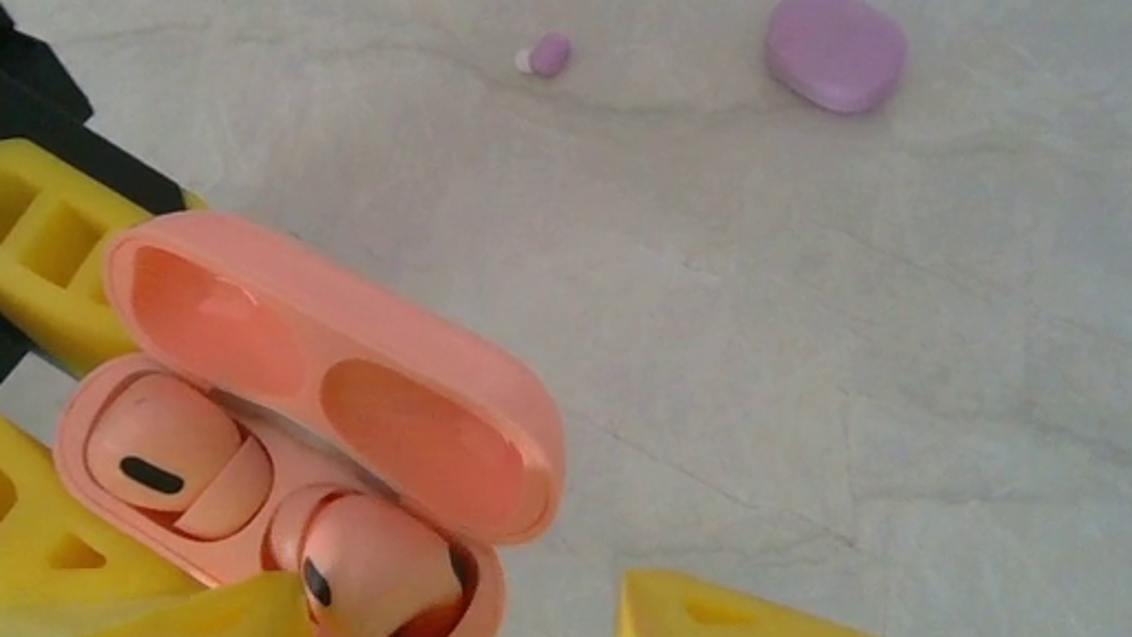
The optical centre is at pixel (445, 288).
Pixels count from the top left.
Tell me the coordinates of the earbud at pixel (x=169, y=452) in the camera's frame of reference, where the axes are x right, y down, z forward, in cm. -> (-3.1, 1.8, 9.8)
